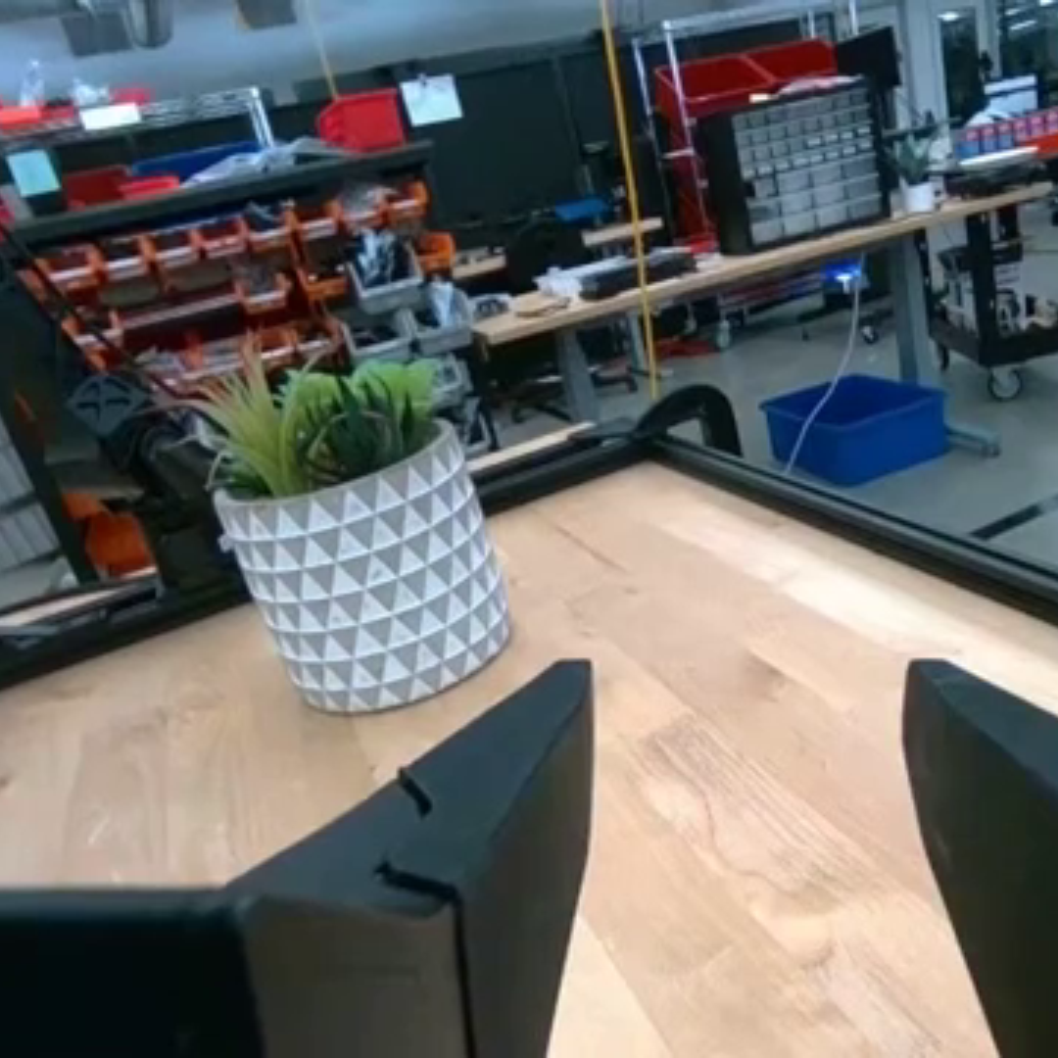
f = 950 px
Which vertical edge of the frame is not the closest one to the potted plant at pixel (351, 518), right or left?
right
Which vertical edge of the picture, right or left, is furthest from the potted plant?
right
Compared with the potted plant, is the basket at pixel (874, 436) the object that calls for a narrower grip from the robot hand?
no
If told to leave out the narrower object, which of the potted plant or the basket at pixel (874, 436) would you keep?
the basket
